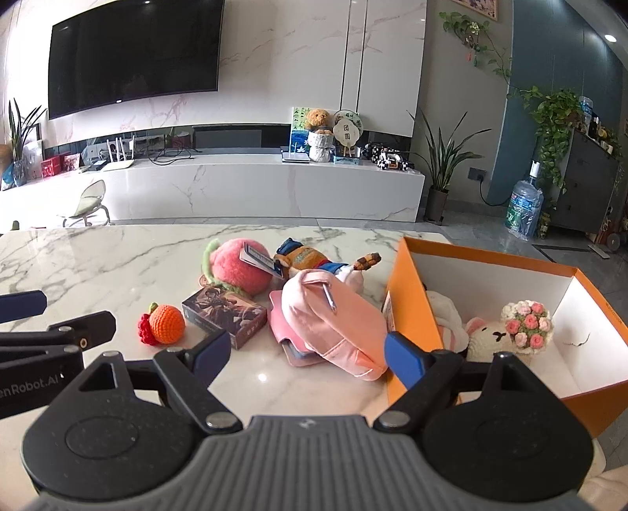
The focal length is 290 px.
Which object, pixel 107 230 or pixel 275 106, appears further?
pixel 275 106

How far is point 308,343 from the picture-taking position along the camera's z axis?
0.25 metres

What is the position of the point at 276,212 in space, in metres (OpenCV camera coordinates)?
(-0.177, -0.282, 1.581)

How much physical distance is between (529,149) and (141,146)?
2798 millimetres

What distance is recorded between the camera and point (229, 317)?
30.7 cm

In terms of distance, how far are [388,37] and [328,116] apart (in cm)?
66.2

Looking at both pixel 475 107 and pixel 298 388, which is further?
pixel 475 107

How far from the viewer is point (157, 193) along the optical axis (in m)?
1.43

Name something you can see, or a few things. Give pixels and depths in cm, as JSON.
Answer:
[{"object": "white plush", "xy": [489, 337], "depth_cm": 26.6}, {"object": "orange box", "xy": [410, 310], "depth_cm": 24.1}]

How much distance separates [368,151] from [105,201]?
63.40 inches

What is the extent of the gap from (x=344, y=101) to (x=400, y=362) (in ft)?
5.68

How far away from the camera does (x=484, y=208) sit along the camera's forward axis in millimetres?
2001

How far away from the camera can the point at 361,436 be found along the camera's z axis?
52mm

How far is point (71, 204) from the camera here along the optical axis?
43.64 inches

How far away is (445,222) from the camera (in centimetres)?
177.1

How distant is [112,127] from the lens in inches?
54.68

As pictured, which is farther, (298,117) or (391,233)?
(298,117)

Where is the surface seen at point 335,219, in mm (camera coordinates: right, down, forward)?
(148, -247, 1620)
